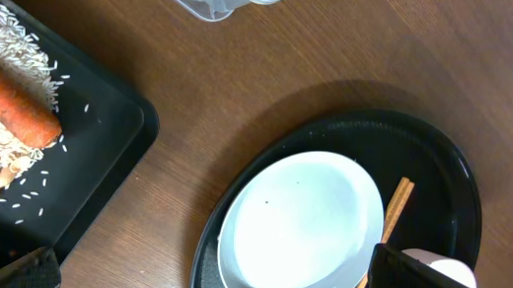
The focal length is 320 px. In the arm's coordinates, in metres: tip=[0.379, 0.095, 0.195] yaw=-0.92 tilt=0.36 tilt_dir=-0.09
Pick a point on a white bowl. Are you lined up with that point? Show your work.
White bowl: pixel (302, 229)
Going straight down, the gripper lands at: (159, 145)
Gap right in the image ~ 0.149 m
Gap up in the image ~ -0.097 m
Image right, in the arm's axes = (cos(yaw), sin(yaw)) = (cos(-0.92), sin(-0.92)) = (0.606, -0.796)
Image up, in the arm's axes = (-sin(yaw), cos(yaw)) = (0.796, 0.606)
Move = gap right * image right + gap up * image up = 0.149 * (0.606, -0.796) + (-0.097) * (0.796, 0.606) = (0.013, -0.177) m
Target = tip + move = (0.379, 0.095) + (0.013, -0.177) = (0.392, -0.082) m
Length of the move = sqrt(0.013**2 + (-0.177)**2) = 0.177 m
Lined up (within 0.02 m)? 0.177 >= 0.02, so no
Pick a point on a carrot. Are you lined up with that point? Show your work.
Carrot: pixel (29, 119)
Going straight down, the gripper lands at: (159, 145)
Gap right in the image ~ -0.095 m
Gap up in the image ~ 0.028 m
Image right, in the arm's axes = (cos(yaw), sin(yaw)) = (cos(-0.92), sin(-0.92)) = (0.606, -0.796)
Image up, in the arm's axes = (-sin(yaw), cos(yaw)) = (0.796, 0.606)
Move = gap right * image right + gap up * image up = -0.095 * (0.606, -0.796) + 0.028 * (0.796, 0.606) = (-0.035, 0.093) m
Target = tip + move = (0.379, 0.095) + (-0.035, 0.093) = (0.344, 0.188) m
Length of the move = sqrt((-0.035)**2 + 0.093**2) = 0.099 m
Lined up (within 0.02 m)? 0.099 >= 0.02, so no
